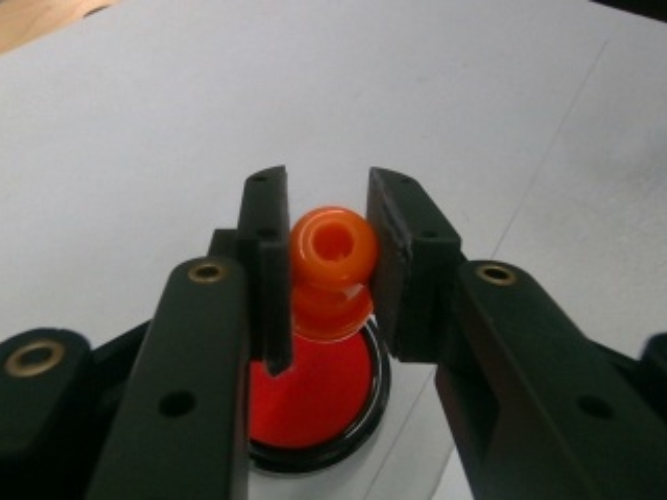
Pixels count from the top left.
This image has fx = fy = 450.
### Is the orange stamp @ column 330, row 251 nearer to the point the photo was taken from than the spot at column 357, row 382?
Yes

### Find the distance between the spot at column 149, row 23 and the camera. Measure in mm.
290 millimetres

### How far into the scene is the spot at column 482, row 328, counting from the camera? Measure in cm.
6.7 centimetres

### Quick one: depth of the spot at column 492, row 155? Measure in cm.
25.2 centimetres

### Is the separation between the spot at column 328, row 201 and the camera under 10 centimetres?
No

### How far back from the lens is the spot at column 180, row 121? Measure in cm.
23.7 centimetres

